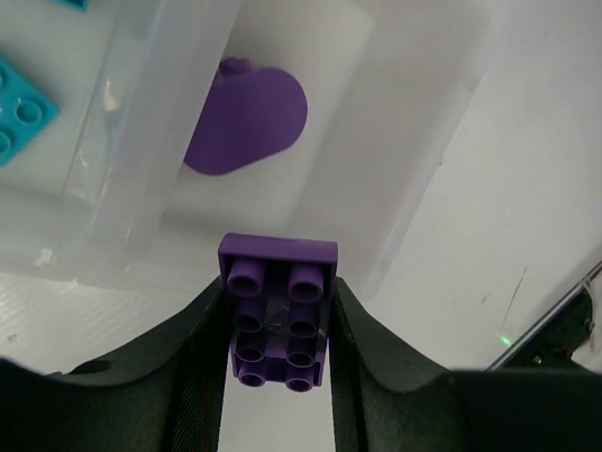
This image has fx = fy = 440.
Which one is more in the foreground, the point at (510, 318) or the point at (528, 68)?
=> the point at (528, 68)
Where along the depth axis is the point at (330, 428), counting from the camera (cm)? A rough figure will do.
=> 35 cm
Camera distance of the point at (537, 325) (cm)? A rough figure will do.
=> 46 cm
Can you tell me which is farther away, the point at (438, 73) or the point at (353, 337)?
=> the point at (438, 73)
